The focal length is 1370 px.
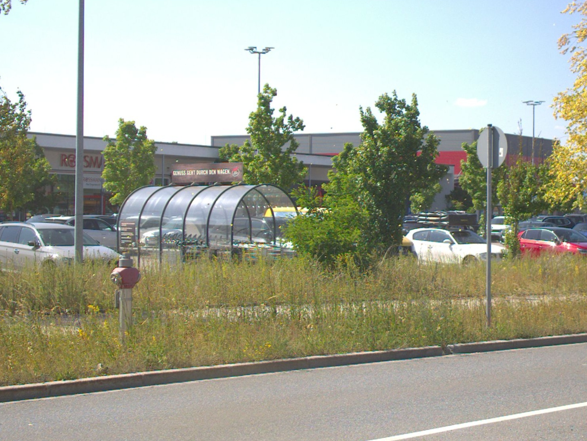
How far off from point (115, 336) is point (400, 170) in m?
21.9

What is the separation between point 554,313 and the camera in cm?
1901

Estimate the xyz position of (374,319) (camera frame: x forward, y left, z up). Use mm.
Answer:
(15978, -945, -1147)

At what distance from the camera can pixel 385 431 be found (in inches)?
379

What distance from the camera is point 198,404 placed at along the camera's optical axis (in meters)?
11.0

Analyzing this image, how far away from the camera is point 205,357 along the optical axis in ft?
43.8

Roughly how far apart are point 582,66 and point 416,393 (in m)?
21.5

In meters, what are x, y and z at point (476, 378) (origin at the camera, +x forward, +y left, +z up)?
(12.82, -1.72, -1.47)

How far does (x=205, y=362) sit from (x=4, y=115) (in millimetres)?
7895

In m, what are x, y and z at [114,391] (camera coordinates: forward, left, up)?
(11.83, 1.54, -1.46)

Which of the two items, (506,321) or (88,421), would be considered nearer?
(88,421)

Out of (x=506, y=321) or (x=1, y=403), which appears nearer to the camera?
(x=1, y=403)

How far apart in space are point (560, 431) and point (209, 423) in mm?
2506

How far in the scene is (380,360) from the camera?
48.2 ft

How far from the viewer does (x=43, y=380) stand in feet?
39.0

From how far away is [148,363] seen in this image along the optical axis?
12.9 m

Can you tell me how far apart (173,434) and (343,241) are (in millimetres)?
15658

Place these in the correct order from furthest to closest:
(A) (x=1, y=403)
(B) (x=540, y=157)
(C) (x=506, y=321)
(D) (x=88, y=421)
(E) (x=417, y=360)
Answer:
(B) (x=540, y=157), (C) (x=506, y=321), (E) (x=417, y=360), (A) (x=1, y=403), (D) (x=88, y=421)

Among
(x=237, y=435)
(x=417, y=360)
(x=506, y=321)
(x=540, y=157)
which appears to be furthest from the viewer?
(x=540, y=157)

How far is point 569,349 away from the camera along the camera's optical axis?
16.0 meters

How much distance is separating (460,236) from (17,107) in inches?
949

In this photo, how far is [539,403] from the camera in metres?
11.0

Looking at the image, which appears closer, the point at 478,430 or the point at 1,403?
the point at 478,430
